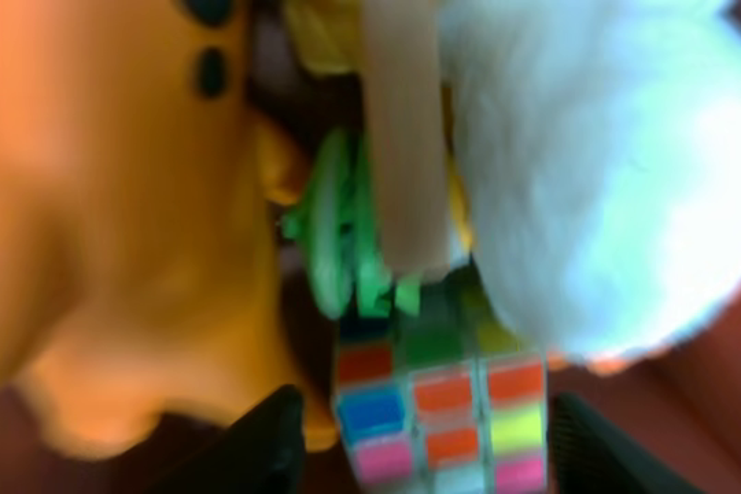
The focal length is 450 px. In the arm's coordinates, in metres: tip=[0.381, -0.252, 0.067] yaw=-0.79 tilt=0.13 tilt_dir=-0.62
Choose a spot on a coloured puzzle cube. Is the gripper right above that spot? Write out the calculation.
Coloured puzzle cube: at (442, 383)
Spot straight below the gripper: (417, 353)
Offset right in the picture ≈ 0.006 m
Offset up in the picture ≈ -0.006 m
Picture right, in the arm's axes = (cos(yaw), sin(yaw)) = (cos(-0.79), sin(-0.79)) = (0.704, -0.710)
Picture up, in the arm's axes = (-sin(yaw), cos(yaw)) = (0.710, 0.704)
Move = offset right × picture right + offset up × picture up = 0.006 × (0.704, -0.710) + (-0.006) × (0.710, 0.704) = (0.000, -0.008) m
New position = tip + move = (0.381, -0.252) + (0.000, -0.008) = (0.381, -0.260) m
Length of the move = √(0.000² + (-0.008)²) = 0.008 m
Lined up (within 0.02 m)? 0.008 < 0.02, so yes
